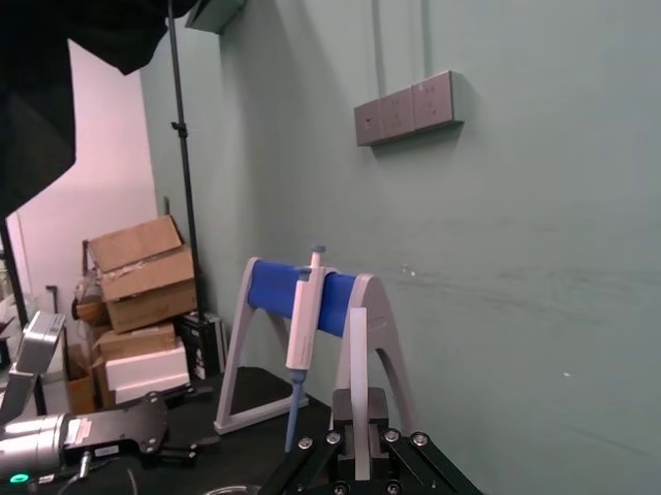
Between the surface at x=118, y=218 and the surface at x=214, y=440, which is further from where the shot was taken?
Answer:
surface at x=118, y=218
Between the surface at x=40, y=22 and the surface at x=161, y=276, which is further from where the shot was taken?
Answer:
surface at x=161, y=276
Between the surface at x=402, y=307 and the surface at x=220, y=419, which is further from where the shot was taken?
Answer:
surface at x=402, y=307
What's the depth to the surface at x=377, y=63 in cm? Just the number.
Answer:
87.6
